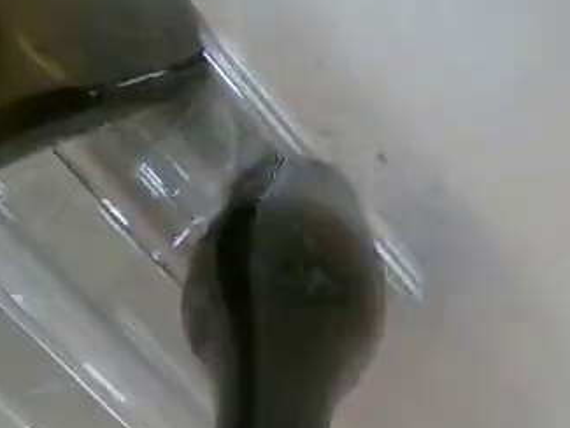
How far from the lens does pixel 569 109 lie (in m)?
0.401

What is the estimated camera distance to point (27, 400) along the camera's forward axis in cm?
48.7

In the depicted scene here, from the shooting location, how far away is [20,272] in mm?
462

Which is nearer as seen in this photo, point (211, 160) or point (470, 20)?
point (470, 20)

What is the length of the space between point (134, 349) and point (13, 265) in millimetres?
98

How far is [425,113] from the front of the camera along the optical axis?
0.410 m

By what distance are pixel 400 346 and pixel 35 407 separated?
0.269m

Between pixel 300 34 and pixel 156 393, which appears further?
pixel 156 393

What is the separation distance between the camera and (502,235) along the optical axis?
0.422 meters

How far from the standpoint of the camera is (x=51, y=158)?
44.0cm

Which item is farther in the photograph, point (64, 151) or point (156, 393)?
point (156, 393)

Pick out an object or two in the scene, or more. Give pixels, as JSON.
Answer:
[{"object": "bottle", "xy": [279, 330]}]

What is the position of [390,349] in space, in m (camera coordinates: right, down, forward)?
(0.071, 0.092, 0.449)

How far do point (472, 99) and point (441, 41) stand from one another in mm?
38

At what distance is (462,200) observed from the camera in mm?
420

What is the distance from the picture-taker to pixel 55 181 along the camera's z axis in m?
0.444

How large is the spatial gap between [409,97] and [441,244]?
9.3 cm

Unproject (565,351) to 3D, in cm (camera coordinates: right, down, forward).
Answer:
(18.7, 9.1, 43.6)
